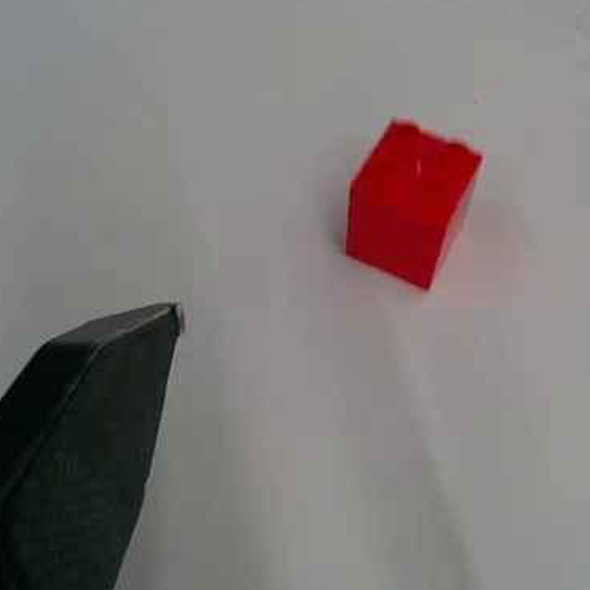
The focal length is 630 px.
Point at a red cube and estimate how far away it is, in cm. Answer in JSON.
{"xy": [413, 200], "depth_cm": 18.4}
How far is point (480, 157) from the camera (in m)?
0.19
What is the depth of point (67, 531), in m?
0.06
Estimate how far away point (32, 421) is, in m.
0.06
